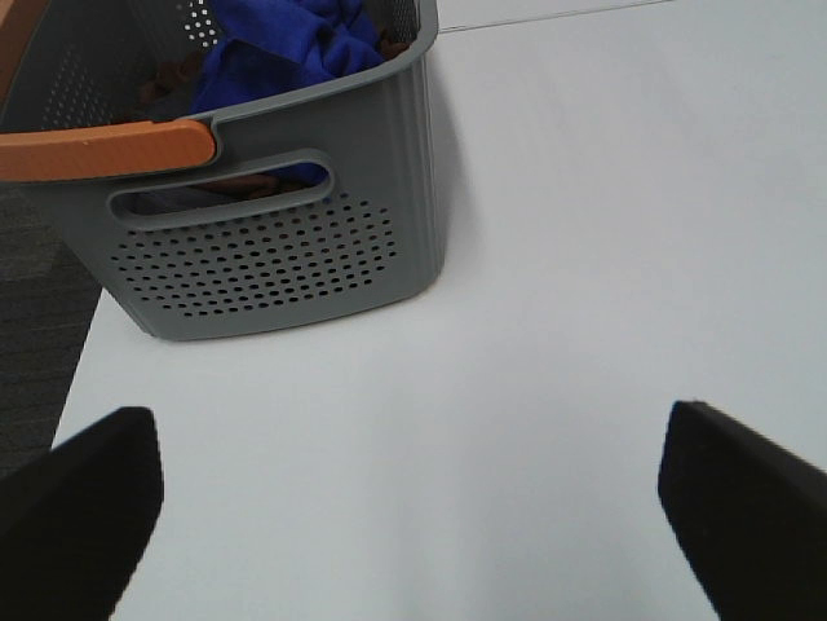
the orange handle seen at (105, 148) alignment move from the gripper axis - left 14.2 centimetres / up 2.4 centimetres
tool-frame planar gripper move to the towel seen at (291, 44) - left 8.6 centimetres / up 6.8 centimetres
